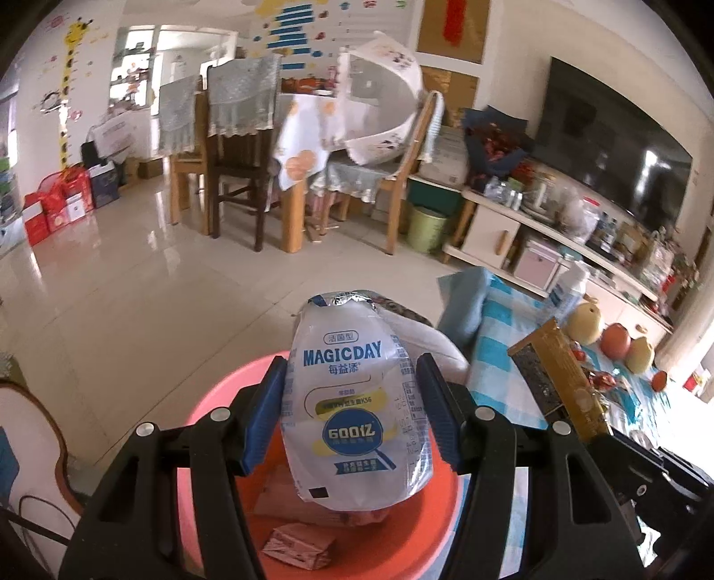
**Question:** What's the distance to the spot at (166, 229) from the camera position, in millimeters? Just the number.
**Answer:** 1411

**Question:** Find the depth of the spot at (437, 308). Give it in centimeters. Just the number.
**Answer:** 118.0

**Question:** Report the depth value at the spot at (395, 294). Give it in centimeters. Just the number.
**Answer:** 121.4

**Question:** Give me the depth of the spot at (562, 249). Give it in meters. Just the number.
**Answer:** 1.169

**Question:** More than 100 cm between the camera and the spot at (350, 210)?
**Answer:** Yes

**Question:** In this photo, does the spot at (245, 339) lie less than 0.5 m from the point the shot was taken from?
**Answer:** No

